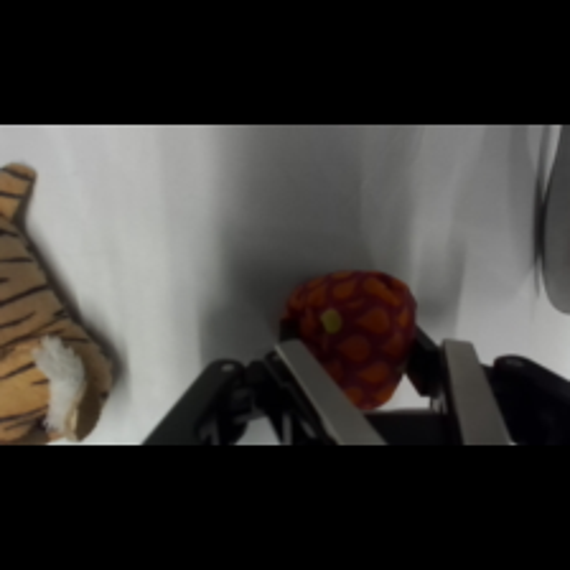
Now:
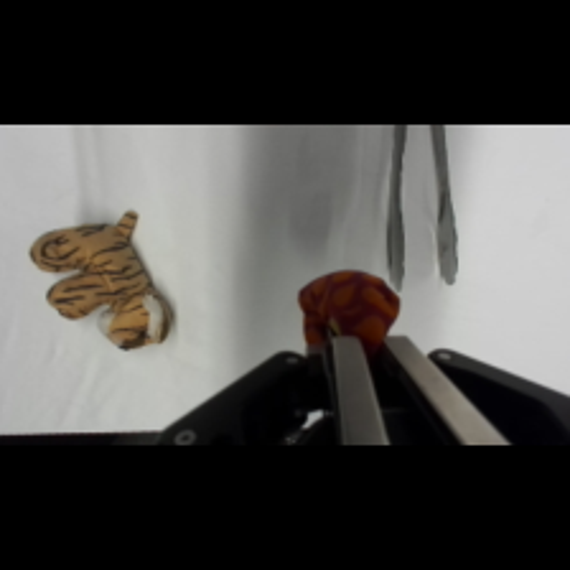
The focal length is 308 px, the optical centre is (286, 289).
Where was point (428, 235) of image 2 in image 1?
out of view
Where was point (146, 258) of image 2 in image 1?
[59, 259]
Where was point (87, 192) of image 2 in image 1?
out of view
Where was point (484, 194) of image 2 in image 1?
out of view
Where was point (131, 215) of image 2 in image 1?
[17, 171]
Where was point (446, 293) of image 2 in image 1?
out of view
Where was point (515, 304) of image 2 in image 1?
out of view
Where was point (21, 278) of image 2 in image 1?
out of view
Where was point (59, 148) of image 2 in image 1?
out of view
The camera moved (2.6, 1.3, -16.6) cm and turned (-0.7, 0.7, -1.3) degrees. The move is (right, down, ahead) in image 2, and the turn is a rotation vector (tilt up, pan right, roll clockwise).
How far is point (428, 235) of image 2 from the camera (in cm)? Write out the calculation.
Same point in image 1: out of view, so can't triangulate
Depth ≈ 33.8 cm
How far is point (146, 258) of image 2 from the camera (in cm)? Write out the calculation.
Same point in image 1: (59, 259)
Lens distortion: small
Corrected for the turn = (59, 259) rotated by (0.7, -0.7, 1.3) degrees = (54, 250)
Parallax in x = 54 - 146 = -92 px
Pixels from centre = 54 - 286 = -232 px
Depth = (focal length × move right - pixels from centre × move ahead) / parallax = (308 × 2.6 - (-232) × (-16.6)) / (-92) = (800.8 - 3851.2) / (-92) = -3050.4 / (-92) = 33.2 cm
